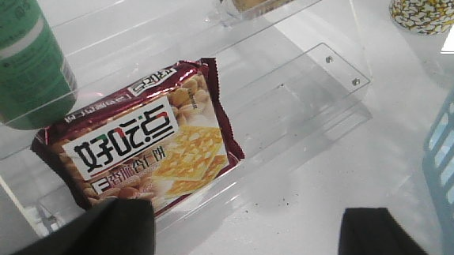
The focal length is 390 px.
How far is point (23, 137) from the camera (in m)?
0.29
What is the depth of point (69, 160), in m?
0.27
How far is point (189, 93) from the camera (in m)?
0.30
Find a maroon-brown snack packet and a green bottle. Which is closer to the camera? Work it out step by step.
Maroon-brown snack packet: pixel (153, 141), depth: about 30.3 cm
Green bottle: pixel (37, 80), depth: about 26.8 cm
Depths: 26.8 < 30.3
Closer: green bottle
